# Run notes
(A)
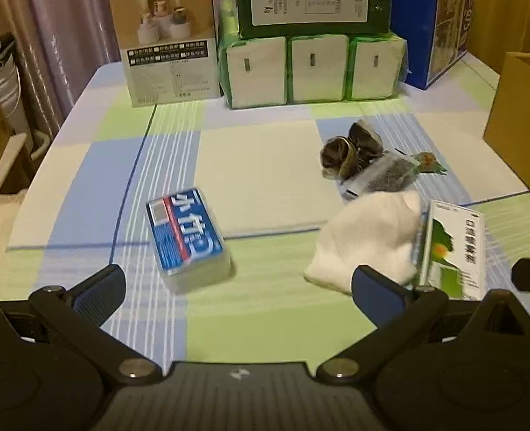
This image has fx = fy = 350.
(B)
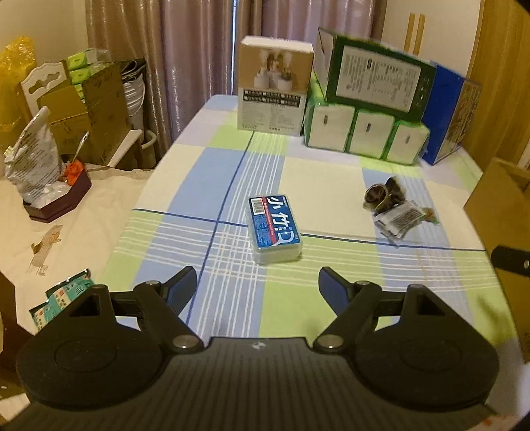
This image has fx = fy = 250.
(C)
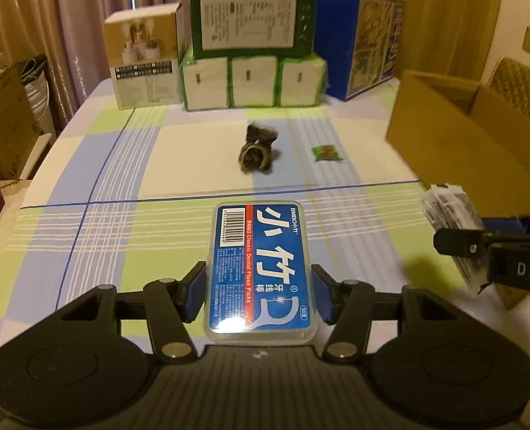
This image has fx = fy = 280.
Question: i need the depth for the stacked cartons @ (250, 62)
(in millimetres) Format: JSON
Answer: {"estimate_mm": 420}

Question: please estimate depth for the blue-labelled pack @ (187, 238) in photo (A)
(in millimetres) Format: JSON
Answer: {"estimate_mm": 269}

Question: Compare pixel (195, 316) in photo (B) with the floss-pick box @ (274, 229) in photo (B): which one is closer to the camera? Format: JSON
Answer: {"estimate": "pixel (195, 316) in photo (B)"}

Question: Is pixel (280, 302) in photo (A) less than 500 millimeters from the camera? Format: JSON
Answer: {"estimate": true}

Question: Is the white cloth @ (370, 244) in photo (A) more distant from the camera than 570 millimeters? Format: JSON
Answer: {"estimate": false}

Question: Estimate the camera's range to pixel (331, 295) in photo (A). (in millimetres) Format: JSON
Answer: {"estimate_mm": 266}

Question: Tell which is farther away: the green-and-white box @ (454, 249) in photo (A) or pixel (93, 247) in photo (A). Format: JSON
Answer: {"estimate": "pixel (93, 247) in photo (A)"}

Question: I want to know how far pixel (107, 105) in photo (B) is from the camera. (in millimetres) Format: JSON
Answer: {"estimate_mm": 881}

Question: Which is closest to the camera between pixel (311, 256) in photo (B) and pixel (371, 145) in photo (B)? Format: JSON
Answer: {"estimate": "pixel (311, 256) in photo (B)"}

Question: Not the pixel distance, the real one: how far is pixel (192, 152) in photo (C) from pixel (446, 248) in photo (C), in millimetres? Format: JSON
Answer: {"estimate_mm": 345}

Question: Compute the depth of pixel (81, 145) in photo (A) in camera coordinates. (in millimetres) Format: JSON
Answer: {"estimate_mm": 407}

